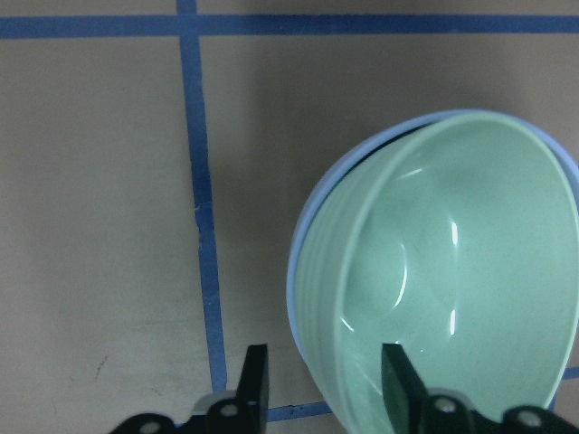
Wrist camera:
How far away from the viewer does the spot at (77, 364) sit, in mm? 247mm
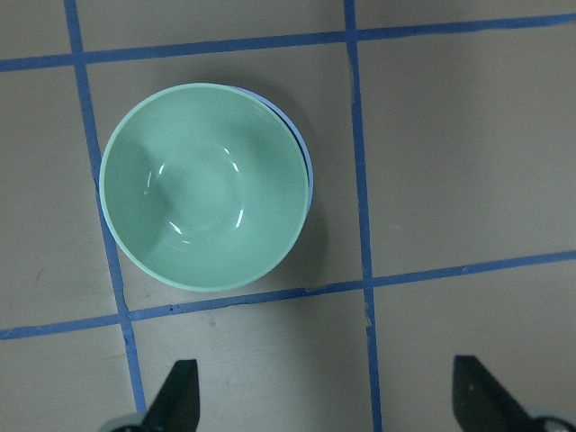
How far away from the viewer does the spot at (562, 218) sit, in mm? 432mm
